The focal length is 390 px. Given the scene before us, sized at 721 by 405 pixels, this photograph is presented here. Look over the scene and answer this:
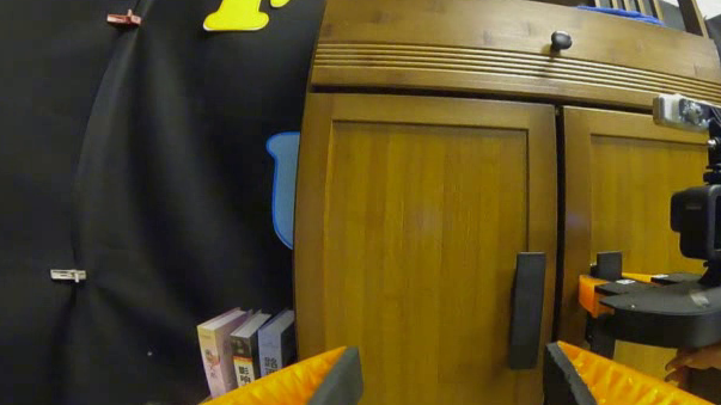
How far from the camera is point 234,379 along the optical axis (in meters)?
0.58

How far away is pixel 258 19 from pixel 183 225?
2.086ft

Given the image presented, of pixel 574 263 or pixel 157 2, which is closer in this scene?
pixel 574 263

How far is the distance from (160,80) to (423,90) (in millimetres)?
798

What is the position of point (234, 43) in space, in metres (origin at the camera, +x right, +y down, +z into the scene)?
(-0.360, -0.462, 0.909)

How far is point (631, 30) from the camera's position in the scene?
37.9 cm

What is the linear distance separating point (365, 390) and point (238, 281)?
56.7cm

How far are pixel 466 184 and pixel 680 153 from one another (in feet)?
1.00

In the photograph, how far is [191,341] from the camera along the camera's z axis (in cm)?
88.9

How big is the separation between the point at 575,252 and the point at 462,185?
0.536 ft

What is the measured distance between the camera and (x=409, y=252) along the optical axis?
0.42 metres

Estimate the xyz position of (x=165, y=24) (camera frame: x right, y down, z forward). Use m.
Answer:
(-0.594, -0.537, 0.884)

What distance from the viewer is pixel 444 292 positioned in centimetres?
41.8

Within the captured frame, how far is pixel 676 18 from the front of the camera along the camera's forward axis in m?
0.94

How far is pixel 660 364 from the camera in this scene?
1.221 ft

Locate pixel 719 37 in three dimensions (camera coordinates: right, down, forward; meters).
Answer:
(1.354, -0.719, 0.850)

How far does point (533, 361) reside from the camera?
374 mm

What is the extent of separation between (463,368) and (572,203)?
26.3 centimetres

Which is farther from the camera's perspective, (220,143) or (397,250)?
(220,143)

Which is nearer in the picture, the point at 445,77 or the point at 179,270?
the point at 445,77

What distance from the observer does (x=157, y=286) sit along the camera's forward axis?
2.863 ft
